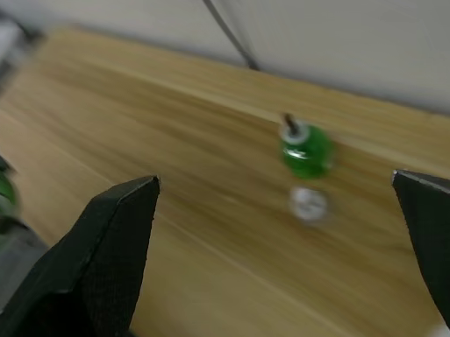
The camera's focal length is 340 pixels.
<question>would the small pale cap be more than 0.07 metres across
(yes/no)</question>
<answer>No</answer>
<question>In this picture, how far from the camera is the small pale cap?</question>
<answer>0.290 metres</answer>
